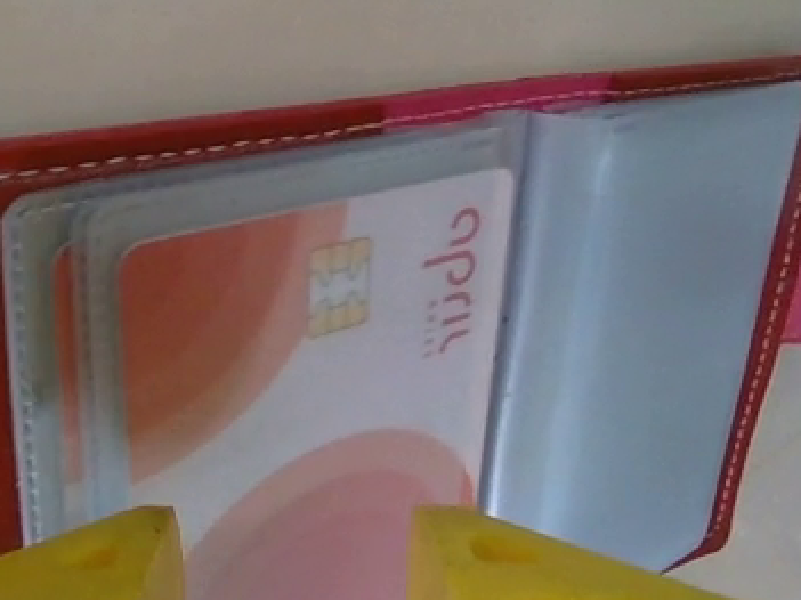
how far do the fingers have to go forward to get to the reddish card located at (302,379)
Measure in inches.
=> 0.7 inches
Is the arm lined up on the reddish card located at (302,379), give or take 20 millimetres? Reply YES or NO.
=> YES
